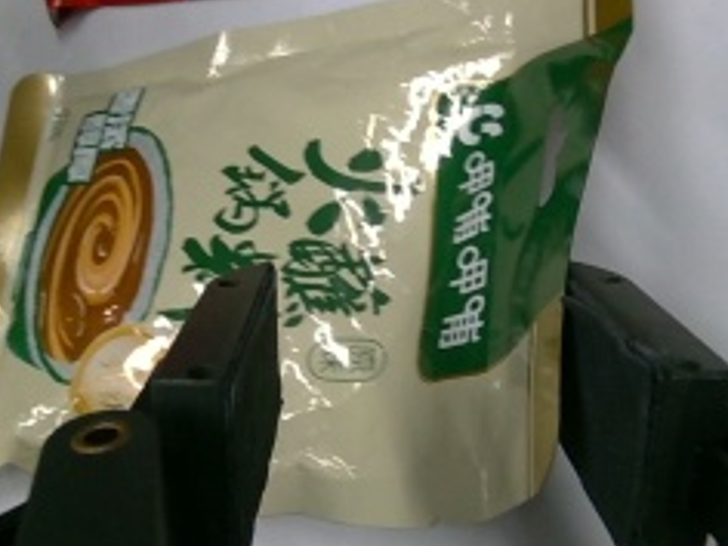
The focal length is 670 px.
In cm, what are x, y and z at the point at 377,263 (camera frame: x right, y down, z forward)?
(0.3, -0.2, 15.1)

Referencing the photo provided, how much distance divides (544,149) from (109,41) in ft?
0.495

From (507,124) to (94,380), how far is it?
11.2 centimetres

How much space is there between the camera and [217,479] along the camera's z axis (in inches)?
2.89

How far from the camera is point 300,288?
0.494 ft

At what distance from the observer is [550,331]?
3.82 inches

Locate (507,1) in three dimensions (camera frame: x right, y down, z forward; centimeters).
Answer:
(3.6, -6.8, 16.7)

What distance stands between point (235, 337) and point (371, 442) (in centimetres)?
6.7

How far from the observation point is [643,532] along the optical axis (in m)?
0.076

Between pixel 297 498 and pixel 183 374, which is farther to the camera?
pixel 297 498

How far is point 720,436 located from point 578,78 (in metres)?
0.092

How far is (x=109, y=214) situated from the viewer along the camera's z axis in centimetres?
17.4

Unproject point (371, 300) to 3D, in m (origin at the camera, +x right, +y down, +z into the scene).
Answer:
(0.002, 0.006, 0.148)

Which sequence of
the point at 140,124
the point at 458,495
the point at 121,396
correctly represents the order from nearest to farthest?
the point at 458,495
the point at 121,396
the point at 140,124

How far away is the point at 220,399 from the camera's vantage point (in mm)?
72

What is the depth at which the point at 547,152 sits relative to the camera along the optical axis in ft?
0.456

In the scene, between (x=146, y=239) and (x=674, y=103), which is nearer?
(x=674, y=103)

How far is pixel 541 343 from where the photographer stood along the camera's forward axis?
0.321 ft

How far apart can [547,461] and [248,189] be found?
0.098 m

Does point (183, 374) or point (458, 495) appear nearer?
point (183, 374)

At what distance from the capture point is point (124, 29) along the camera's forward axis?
0.216 m

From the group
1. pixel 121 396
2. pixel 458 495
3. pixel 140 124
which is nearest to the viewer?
pixel 458 495

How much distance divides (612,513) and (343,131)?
110mm
